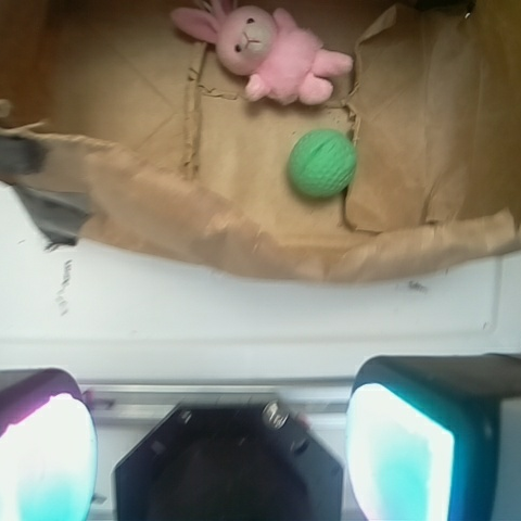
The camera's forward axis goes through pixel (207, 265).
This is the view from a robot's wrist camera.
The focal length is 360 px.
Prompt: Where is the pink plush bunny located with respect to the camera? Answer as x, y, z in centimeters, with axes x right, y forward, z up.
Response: 3.2, 20.0, 12.4

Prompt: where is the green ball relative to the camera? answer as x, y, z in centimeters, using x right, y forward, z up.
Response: 6.7, 20.6, 5.9

